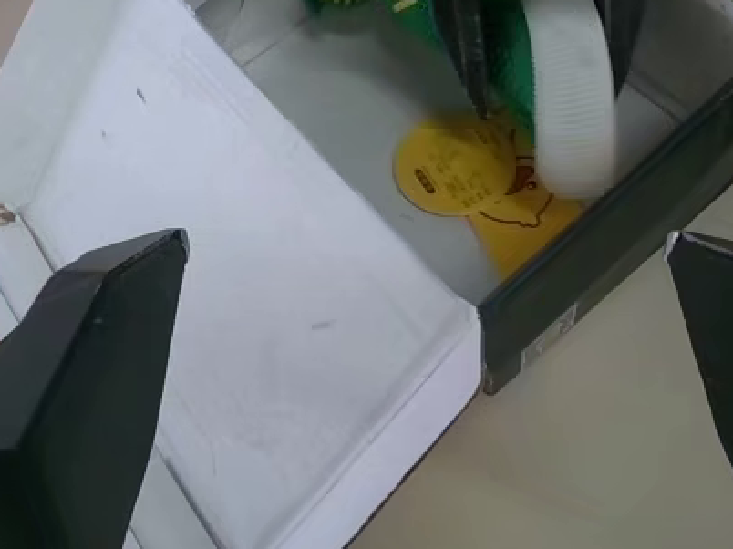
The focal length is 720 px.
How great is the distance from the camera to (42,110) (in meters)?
0.28

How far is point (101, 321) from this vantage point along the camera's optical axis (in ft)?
0.24

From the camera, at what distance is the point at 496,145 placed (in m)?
0.27

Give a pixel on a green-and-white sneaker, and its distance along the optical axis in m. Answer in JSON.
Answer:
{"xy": [560, 90], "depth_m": 0.215}

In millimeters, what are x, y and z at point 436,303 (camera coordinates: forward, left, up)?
(179, -17, -7)

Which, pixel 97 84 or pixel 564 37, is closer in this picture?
pixel 564 37

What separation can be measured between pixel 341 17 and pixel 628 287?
164mm

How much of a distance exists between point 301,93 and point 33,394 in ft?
0.81

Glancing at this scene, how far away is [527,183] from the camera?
265 mm

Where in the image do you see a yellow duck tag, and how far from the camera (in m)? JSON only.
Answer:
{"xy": [471, 172], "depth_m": 0.271}

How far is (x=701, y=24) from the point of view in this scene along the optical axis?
0.22 m

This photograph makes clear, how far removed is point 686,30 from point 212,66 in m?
0.15

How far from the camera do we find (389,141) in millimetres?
283

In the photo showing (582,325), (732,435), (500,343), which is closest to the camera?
(732,435)

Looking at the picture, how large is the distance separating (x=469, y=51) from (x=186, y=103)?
0.10 m

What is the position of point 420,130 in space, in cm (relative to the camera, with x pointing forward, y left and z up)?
(28.2, -2.1, 5.7)

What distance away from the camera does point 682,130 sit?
181 millimetres

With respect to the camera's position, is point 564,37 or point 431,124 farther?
point 431,124

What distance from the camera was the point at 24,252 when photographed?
278mm
